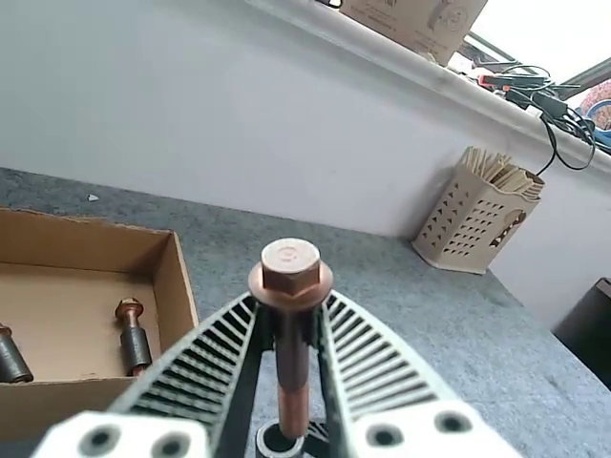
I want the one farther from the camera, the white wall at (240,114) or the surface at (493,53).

Looks like the surface at (493,53).

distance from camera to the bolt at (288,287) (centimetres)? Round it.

Estimated at 11 cm.

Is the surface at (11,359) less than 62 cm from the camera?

Yes.

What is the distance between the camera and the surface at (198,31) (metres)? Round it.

Approximately 0.43 m.

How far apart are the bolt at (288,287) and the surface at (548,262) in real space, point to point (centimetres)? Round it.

99 cm

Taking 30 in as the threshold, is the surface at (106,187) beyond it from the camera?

No.

